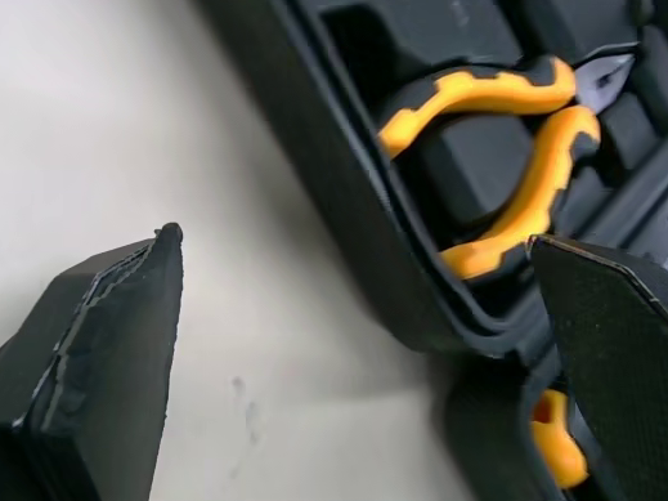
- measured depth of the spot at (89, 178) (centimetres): 10
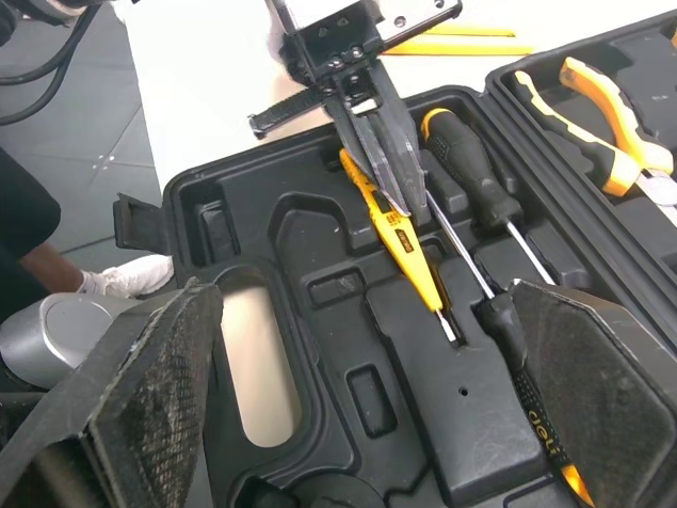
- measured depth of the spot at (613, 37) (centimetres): 26
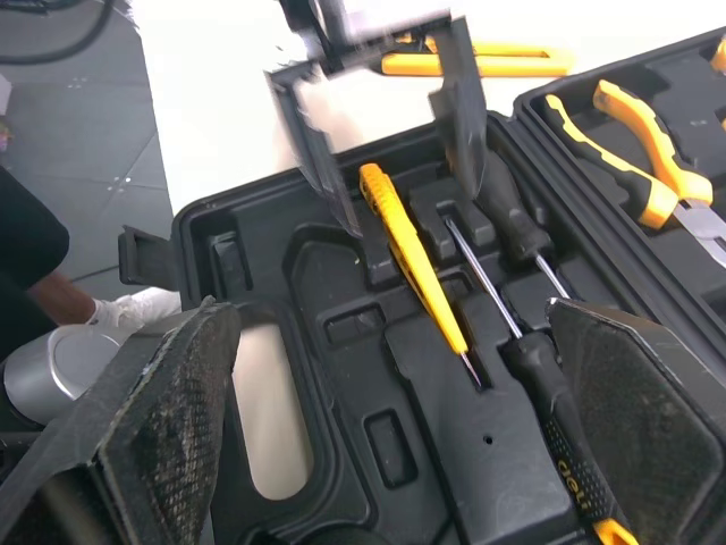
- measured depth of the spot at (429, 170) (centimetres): 25
